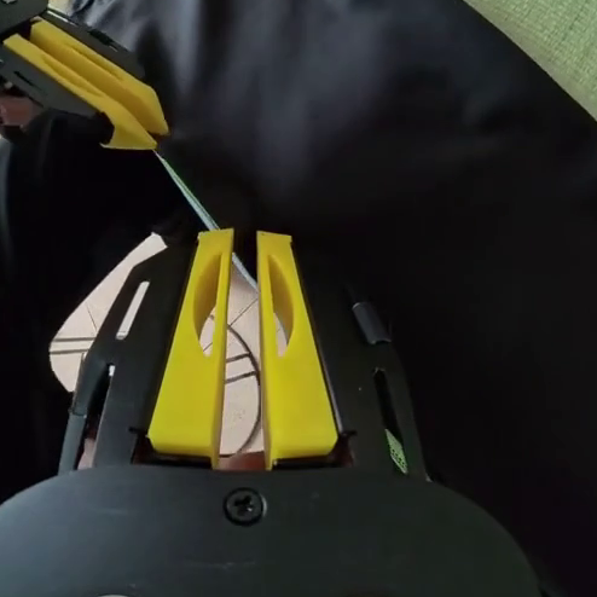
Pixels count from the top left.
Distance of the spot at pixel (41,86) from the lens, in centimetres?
approx. 11.9 centimeters
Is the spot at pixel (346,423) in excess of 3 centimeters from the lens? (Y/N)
Y
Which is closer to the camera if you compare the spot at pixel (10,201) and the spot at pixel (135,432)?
the spot at pixel (135,432)
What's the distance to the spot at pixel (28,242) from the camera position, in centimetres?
approx. 27.5 centimeters
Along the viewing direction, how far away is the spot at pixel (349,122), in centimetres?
approx. 20.5 centimeters
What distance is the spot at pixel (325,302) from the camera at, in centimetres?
approx. 9.4 centimeters
